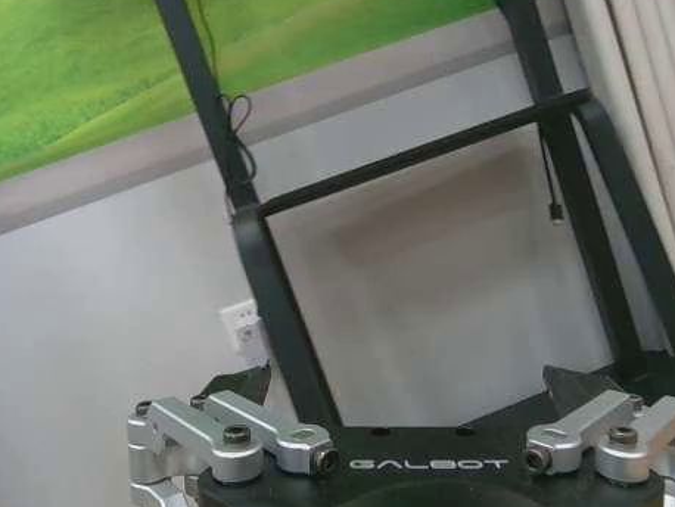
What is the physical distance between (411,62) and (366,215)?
0.281 meters

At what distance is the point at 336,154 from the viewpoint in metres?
1.018

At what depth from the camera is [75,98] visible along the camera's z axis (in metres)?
1.003

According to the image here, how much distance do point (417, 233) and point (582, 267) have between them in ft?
1.053

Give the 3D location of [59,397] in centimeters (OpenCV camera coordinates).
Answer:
(-49.3, 25.6, 106.5)

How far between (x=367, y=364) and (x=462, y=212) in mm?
328

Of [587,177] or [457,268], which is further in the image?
[457,268]

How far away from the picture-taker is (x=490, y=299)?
105.4cm

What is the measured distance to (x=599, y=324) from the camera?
1.061 meters

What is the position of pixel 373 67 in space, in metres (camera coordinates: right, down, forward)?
(0.064, -0.326, 0.999)

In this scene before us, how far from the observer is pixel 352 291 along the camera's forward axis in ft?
3.435

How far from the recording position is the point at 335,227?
103.4cm

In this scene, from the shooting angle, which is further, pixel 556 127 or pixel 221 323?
pixel 221 323

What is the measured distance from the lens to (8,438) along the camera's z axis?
1.073 meters

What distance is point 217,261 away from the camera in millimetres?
1039

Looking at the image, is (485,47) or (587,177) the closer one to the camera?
(587,177)

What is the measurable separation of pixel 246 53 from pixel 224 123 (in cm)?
19.1

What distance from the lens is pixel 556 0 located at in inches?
38.69

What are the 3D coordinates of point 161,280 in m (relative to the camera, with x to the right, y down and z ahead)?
(-0.308, 0.048, 1.042)

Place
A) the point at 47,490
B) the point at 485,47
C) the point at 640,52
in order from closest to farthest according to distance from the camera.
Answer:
the point at 640,52, the point at 485,47, the point at 47,490

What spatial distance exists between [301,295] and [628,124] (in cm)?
62.2

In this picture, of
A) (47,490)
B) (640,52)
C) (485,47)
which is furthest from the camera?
(47,490)

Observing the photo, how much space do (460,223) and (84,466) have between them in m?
0.812
